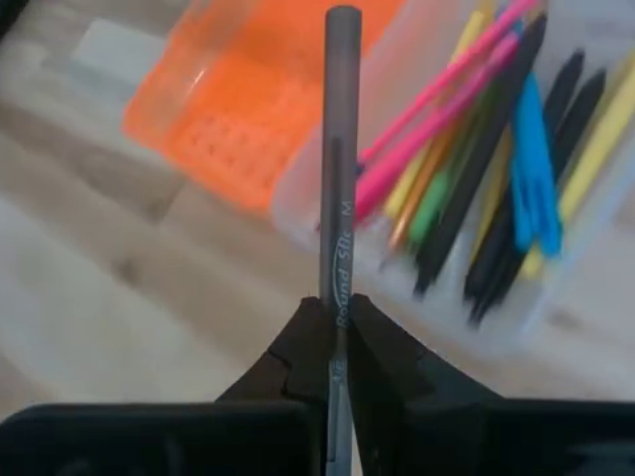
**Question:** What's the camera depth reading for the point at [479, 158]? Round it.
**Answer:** 22 centimeters

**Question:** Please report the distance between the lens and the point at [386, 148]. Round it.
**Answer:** 24 centimeters

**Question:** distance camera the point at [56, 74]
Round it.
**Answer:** 36 centimeters

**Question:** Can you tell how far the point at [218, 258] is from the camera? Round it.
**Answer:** 26 centimeters

